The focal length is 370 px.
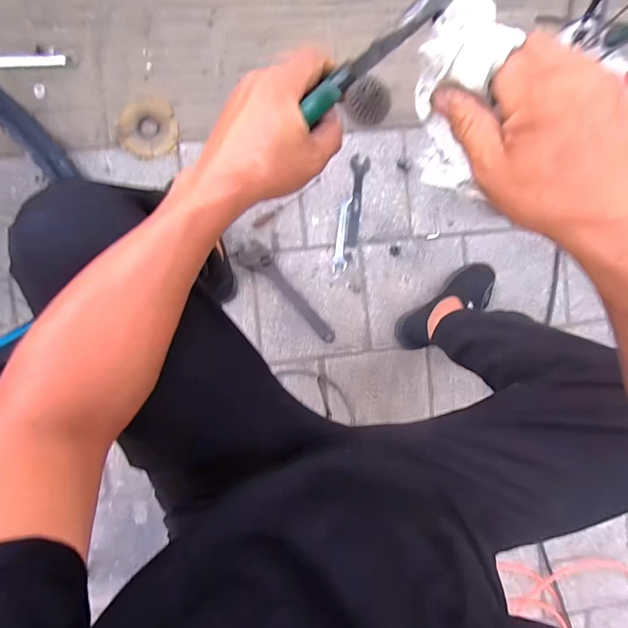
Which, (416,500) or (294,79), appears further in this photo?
(416,500)

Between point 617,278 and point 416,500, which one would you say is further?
point 416,500

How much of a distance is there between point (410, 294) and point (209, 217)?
65.4 centimetres

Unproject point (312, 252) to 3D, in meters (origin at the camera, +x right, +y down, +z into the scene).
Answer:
(-0.003, -0.138, 0.830)

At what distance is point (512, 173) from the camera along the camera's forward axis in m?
0.232

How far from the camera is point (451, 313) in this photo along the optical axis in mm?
766

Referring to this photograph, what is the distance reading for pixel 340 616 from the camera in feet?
0.683

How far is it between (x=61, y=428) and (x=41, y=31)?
890mm

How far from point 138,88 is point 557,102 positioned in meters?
0.821

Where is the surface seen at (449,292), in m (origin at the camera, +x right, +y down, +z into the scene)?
(0.311, -0.049, 0.846)

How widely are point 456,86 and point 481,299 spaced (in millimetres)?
669

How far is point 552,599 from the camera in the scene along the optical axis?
0.938 metres

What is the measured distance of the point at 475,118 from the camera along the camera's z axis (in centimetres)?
24.7

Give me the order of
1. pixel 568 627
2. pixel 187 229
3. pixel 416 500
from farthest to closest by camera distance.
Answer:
pixel 568 627, pixel 416 500, pixel 187 229

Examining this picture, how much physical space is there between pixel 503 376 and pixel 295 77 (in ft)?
1.755

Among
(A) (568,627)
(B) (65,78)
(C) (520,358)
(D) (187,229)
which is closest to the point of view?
(D) (187,229)

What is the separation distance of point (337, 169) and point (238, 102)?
0.574 metres

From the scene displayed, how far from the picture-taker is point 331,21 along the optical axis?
0.796 m

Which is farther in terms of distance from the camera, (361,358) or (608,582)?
(608,582)

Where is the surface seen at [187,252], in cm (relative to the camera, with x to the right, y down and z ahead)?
(-9.7, -4.7, 28.3)

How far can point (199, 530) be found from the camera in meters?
0.263

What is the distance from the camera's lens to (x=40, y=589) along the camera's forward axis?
0.172 meters

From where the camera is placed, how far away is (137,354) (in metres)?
0.266
